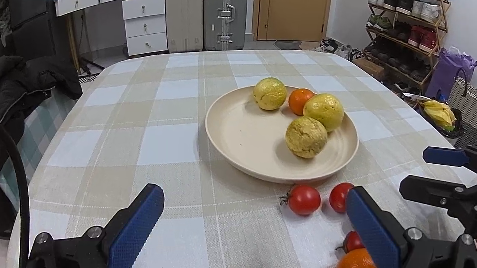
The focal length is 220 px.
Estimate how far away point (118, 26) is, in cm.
210.0
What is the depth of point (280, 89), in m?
0.35
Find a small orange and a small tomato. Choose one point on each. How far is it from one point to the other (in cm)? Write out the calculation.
Small orange: at (300, 100), depth ≈ 35.0 cm
Small tomato: at (352, 241), depth ≈ 16.8 cm
Offset across the image ≈ 14.9 cm
Depth offset = 35.0 − 16.8 = 18.2 cm
Distance = √(offset across the image² + depth offset²) = √(14.9² + 18.2²) = 23.5 cm
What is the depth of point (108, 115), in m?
0.32
